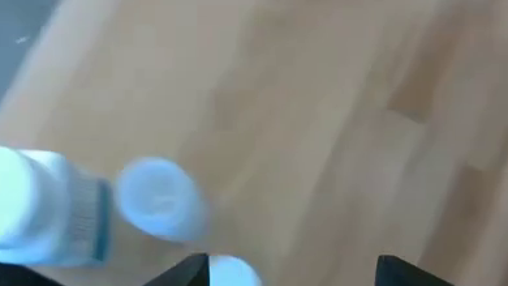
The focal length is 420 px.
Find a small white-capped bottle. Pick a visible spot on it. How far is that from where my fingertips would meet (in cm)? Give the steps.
Where the fingertips would meet: at (301, 276), depth ~ 11.0 cm
Small white-capped bottle: at (20, 204), depth ~ 15.8 cm
Forward = object depth - fingertip depth = 15.8 - 11.0 = 4.8 cm
Right of the fingertips ~ -10.2 cm
Down from the fingertips ~ -1.8 cm
Straight-line distance = sqrt(forward**2 + right**2 + down**2) = sqrt(4.8**2 + (-10.2)**2 + (-1.8)**2) = 11.4 cm
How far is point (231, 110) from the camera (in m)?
0.248
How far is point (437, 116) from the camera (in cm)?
39.8
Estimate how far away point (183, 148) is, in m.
0.245
